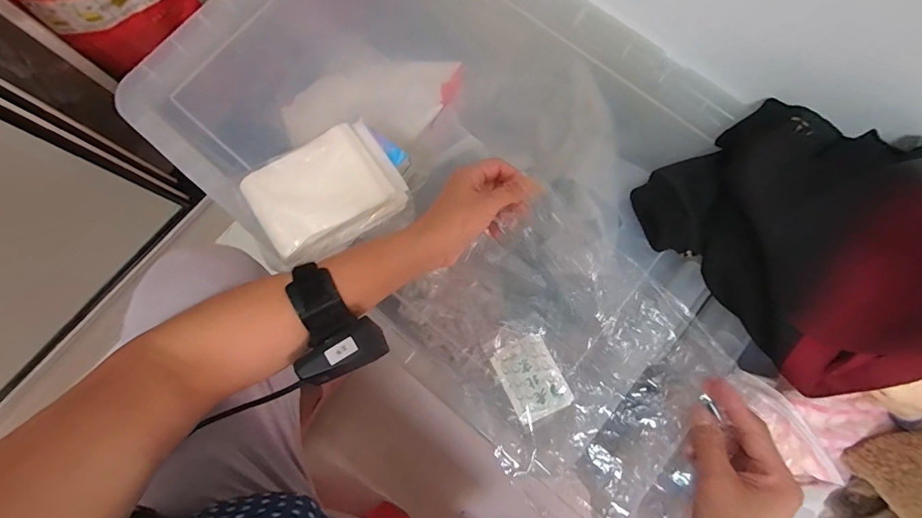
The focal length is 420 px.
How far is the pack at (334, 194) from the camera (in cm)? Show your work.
Edge pixels: (262, 229), (388, 156)
Real size ≈ 14.6 cm
Size in pixels = √((388 − 262)² + (229 − 156)²) = 146 px
Depth = focal length × real size ÷ size in pixels = 420 × 14.6 ÷ 146 = 42.0 cm
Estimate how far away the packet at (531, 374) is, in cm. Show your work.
Edge pixels: (509, 340), (550, 415)
Real size ≈ 8.9 cm
Size in pixels = √((550 − 509)² + (415 − 340)²) = 85 px
Depth = focal length × real size ÷ size in pixels = 420 × 8.9 ÷ 85 = 44.0 cm
